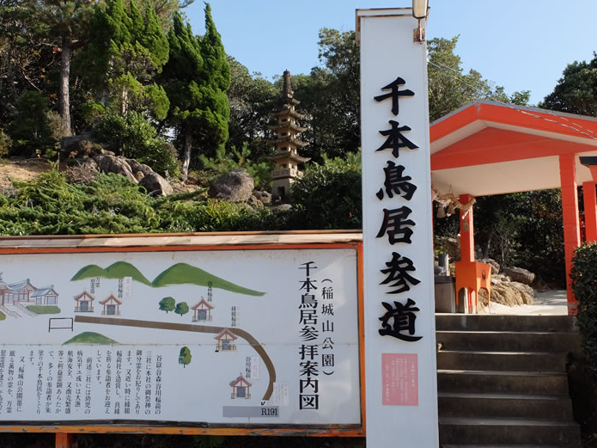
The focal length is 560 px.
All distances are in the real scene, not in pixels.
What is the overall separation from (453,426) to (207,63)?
63.7 ft

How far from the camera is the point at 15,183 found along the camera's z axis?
10547 mm

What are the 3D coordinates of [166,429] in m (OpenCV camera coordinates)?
(-1.14, 1.77, 4.84)

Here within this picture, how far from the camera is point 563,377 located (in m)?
5.24

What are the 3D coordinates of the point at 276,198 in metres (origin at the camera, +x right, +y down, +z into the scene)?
(-0.74, -0.85, 18.37)

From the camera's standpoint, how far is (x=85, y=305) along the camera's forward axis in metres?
5.08

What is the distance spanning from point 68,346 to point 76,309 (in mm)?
332

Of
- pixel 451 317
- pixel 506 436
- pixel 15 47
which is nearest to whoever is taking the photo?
pixel 506 436

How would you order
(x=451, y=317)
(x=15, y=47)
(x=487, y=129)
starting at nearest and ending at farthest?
(x=451, y=317) → (x=487, y=129) → (x=15, y=47)

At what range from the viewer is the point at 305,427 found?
4747 mm

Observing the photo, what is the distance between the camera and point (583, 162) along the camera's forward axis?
4600 mm

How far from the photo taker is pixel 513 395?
17.1ft

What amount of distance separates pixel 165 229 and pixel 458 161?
208 inches

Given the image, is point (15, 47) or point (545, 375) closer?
point (545, 375)

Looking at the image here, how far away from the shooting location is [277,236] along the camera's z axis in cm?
510

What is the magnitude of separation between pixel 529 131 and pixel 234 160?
16989 millimetres

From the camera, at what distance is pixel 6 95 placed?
2141cm

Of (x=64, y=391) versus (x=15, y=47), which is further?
(x=15, y=47)

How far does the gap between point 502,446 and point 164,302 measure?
3203mm

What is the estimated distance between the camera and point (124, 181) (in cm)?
1253

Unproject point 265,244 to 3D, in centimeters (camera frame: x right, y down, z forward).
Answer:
(-29, 18, 499)

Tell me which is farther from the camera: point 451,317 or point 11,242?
point 451,317

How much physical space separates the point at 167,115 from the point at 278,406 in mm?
17910
